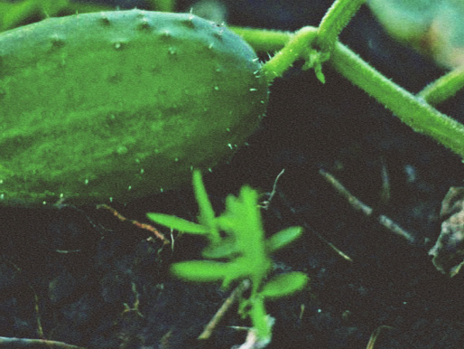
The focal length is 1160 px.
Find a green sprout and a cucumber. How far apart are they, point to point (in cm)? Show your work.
Green sprout: pixel (237, 258), depth ~ 26.2 cm
Cucumber: pixel (86, 111), depth ~ 28.6 cm
Gap across the image ~ 4.8 cm
Depth gap = 28.6 - 26.2 = 2.4 cm
Distance = sqrt(gap across the image**2 + depth gap**2) = sqrt(4.8**2 + 2.4**2) = 5.4 cm
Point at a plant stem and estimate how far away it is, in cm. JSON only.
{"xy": [409, 106], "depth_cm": 30.1}
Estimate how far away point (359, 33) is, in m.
0.387
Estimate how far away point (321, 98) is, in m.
0.352
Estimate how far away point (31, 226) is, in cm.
29.7
